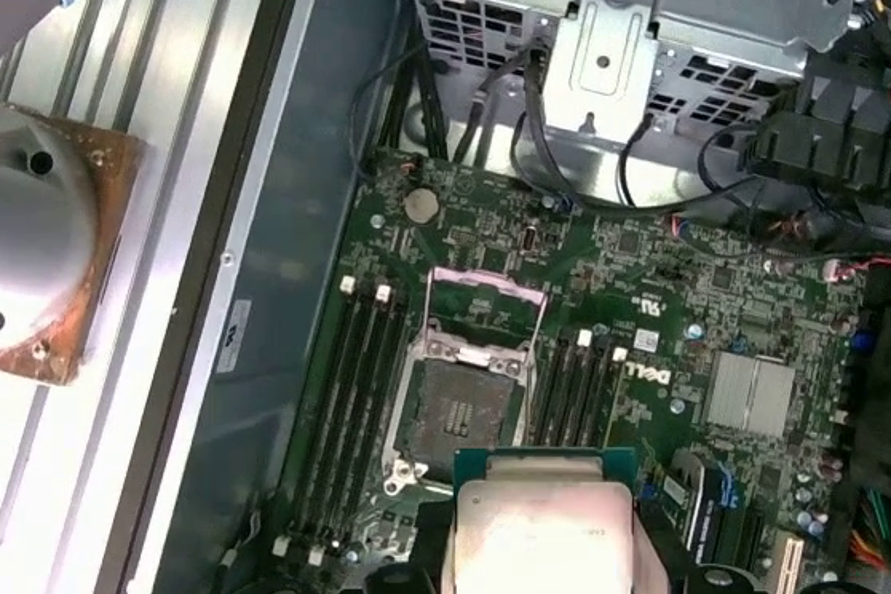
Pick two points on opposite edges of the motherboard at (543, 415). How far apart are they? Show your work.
True size ≈ 30.9 cm
Opposite edges: (312, 359), (835, 486)
Apparent size = √((835 - 312)² + (486 - 359)²) = 538 px
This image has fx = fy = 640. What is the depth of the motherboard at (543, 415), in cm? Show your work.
Distance from the camera = focal length × true size / apparent size = 640 × 30.9 / 538 = 36.8 cm
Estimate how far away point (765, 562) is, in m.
0.352
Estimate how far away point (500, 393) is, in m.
0.361
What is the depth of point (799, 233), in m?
0.370
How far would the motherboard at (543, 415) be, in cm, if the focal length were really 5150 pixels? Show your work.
Distance from the camera = focal length × true size / apparent size = 5150 × 30.9 / 538 = 295.8 cm
